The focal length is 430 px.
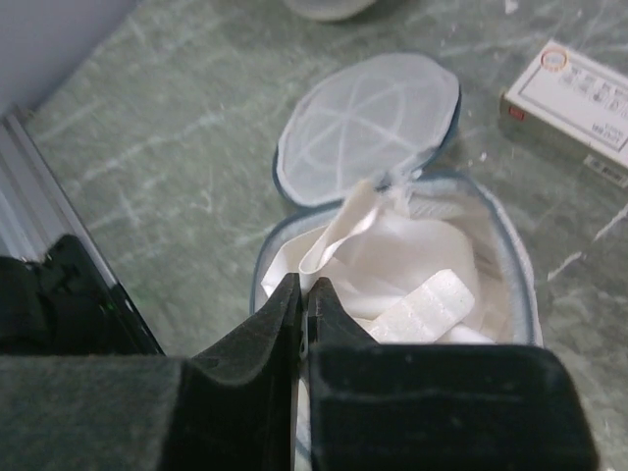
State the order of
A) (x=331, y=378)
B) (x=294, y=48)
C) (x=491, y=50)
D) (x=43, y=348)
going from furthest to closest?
(x=294, y=48)
(x=491, y=50)
(x=43, y=348)
(x=331, y=378)

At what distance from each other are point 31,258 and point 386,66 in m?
0.417

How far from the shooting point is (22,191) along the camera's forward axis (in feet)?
1.601

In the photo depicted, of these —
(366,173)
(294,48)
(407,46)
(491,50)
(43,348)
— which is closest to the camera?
(366,173)

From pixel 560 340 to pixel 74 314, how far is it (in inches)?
15.35

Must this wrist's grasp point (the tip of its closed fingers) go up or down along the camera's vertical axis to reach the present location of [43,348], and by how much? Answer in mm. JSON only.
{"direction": "down", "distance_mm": 67}

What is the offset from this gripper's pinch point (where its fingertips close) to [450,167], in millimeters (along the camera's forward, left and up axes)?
(194, -113, 73)

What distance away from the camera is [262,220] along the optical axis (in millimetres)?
389

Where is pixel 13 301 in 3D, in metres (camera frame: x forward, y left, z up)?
(0.304, 0.212, -0.047)

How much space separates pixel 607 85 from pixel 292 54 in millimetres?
266

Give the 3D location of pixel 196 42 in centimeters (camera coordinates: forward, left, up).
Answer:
(45.1, 12.4, 20.4)

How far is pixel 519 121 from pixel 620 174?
7.9 cm

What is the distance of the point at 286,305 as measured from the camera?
0.109 m

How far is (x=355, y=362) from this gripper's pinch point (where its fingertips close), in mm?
117

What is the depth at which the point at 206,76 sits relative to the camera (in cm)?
43.9

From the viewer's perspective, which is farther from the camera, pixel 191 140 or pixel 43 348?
pixel 191 140

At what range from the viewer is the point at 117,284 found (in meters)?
0.425

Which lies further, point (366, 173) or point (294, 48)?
point (294, 48)

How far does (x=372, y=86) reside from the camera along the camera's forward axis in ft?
1.093

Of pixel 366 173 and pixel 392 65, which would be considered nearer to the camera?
pixel 366 173

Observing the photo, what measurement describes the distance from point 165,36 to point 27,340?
1.100 ft

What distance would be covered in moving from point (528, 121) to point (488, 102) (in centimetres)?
4.3

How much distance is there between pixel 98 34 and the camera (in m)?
0.501

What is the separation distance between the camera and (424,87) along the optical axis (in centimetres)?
31.0

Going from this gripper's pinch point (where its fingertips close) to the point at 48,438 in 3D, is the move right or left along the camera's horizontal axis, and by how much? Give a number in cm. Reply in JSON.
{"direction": "left", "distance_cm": 1.7}

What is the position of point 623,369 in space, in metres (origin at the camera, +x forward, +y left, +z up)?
(0.282, -0.212, -0.091)

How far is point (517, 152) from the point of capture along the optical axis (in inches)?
12.97
